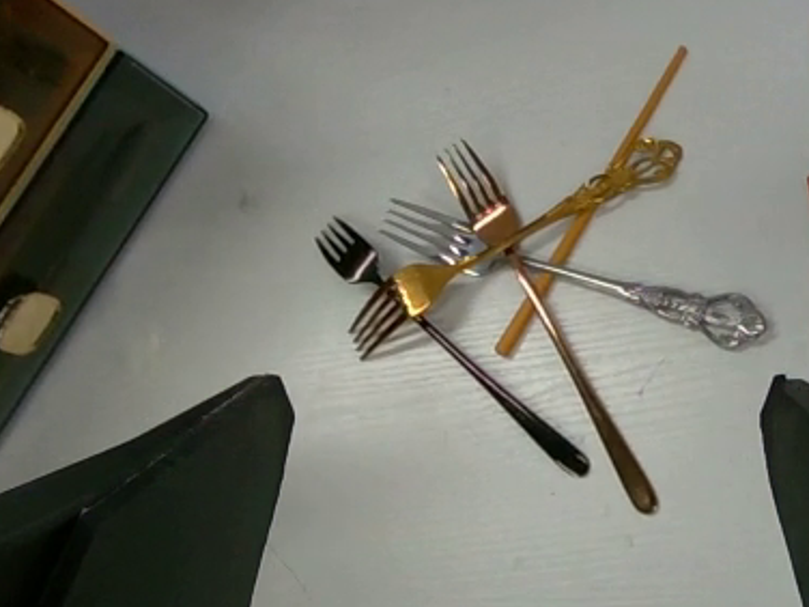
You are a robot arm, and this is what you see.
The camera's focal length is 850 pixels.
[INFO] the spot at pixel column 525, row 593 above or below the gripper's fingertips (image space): below
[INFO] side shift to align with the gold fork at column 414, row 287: left: 6 cm
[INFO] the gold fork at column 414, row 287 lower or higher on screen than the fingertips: higher
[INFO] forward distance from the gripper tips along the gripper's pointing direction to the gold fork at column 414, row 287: 20 cm
